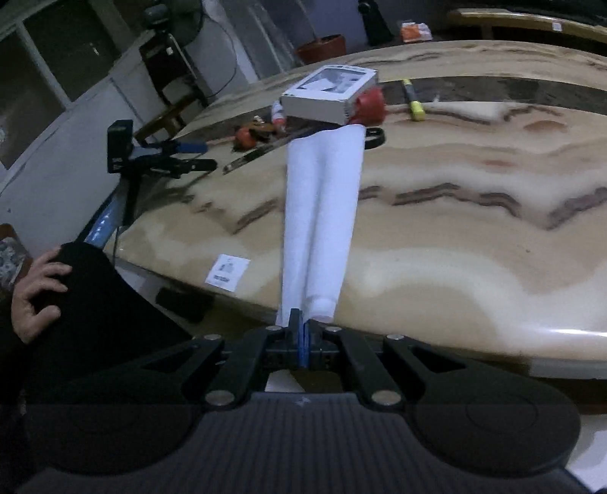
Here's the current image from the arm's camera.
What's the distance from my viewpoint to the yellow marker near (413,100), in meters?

It's about 0.302 meters away.

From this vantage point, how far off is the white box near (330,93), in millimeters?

Estimated at 301 millimeters.

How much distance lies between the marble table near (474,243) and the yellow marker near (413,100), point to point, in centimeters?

Best guess: 22.5 centimeters.

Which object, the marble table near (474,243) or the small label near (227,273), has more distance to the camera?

The small label, by depth.

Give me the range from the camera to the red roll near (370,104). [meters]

Estimated at 0.291 meters.

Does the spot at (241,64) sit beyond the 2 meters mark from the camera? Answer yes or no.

No.

